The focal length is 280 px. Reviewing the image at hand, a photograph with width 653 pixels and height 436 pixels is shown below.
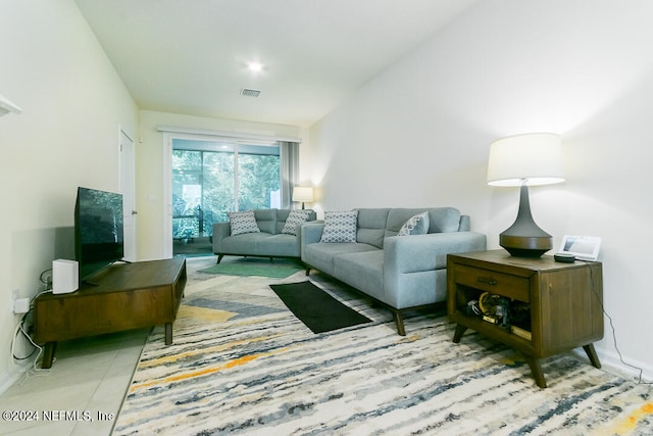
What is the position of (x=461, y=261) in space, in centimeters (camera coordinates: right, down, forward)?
(84, 27, 174)

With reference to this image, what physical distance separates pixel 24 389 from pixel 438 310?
2592 millimetres

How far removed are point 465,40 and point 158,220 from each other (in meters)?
4.98

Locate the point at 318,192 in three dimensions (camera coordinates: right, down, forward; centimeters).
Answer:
(-15, -49, 542)

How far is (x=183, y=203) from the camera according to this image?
16.6 feet

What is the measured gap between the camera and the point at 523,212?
1720mm

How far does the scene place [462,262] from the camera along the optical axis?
5.69ft

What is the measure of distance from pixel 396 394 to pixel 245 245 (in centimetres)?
345

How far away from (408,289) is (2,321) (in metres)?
2.21

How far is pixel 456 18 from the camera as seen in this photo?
8.00 ft

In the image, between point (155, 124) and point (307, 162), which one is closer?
point (155, 124)

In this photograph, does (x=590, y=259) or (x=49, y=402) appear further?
(x=590, y=259)

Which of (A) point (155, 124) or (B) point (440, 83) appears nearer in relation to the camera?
(B) point (440, 83)

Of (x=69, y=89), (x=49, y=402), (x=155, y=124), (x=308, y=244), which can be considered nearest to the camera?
(x=49, y=402)

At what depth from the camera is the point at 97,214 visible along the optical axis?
1894 millimetres

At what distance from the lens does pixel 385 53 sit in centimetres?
303

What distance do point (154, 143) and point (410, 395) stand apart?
5231 millimetres

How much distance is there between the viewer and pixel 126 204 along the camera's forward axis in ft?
13.3

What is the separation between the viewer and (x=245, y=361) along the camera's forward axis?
5.15ft

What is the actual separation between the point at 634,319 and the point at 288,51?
11.1ft

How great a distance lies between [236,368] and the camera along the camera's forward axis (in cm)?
151

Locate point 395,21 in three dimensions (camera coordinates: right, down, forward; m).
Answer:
(0.61, -1.73, 2.48)

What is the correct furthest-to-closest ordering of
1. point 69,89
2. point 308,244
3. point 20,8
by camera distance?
point 308,244, point 69,89, point 20,8
